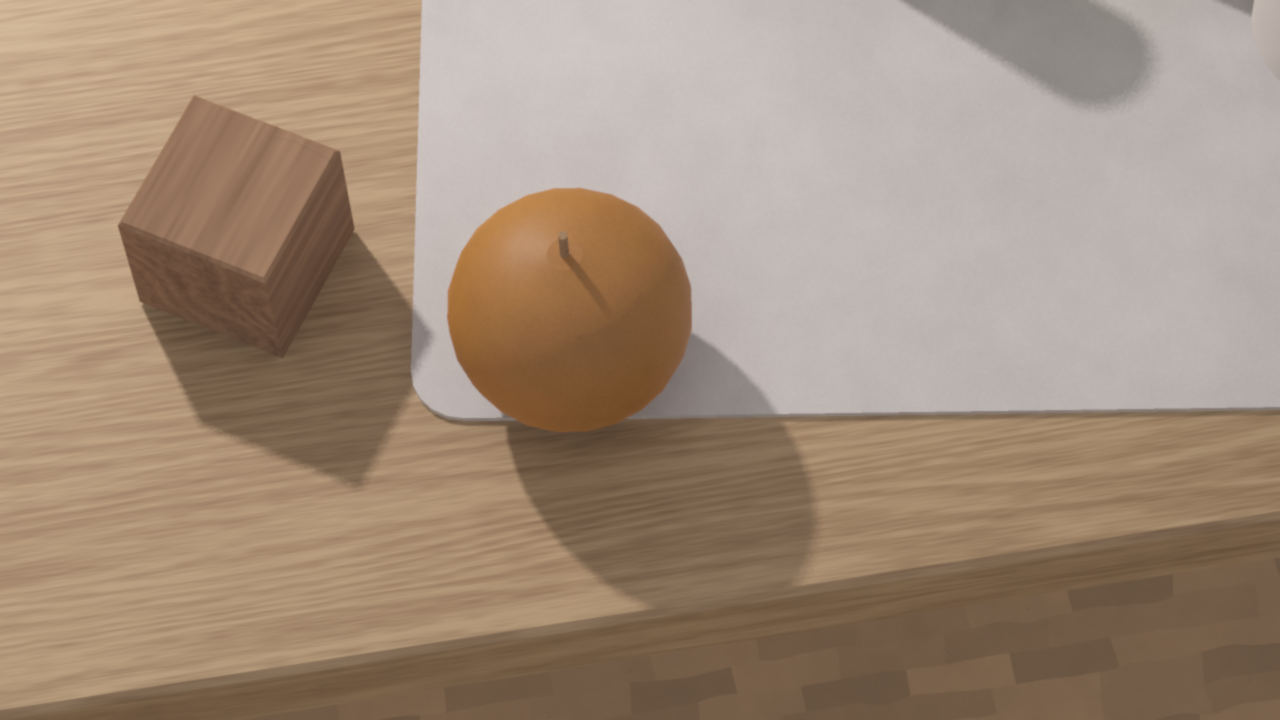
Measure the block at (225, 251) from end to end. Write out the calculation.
Actual size ~ 6.1 cm
Edge pixels: (197, 324), (275, 127)
Apparent size = sqrt((275 - 197)**2 + (324 - 127)**2) = 212 px
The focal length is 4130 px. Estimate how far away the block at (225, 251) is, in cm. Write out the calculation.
Depth = focal length * actual size / apparent size = 4130 * 6.1 / 212 = 118.8 cm
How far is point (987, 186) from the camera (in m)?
1.17
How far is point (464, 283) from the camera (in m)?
1.10
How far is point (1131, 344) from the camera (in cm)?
114.0
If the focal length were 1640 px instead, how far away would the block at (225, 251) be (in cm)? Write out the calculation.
Depth = focal length * actual size / apparent size = 1640 * 6.1 / 212 = 47.2 cm
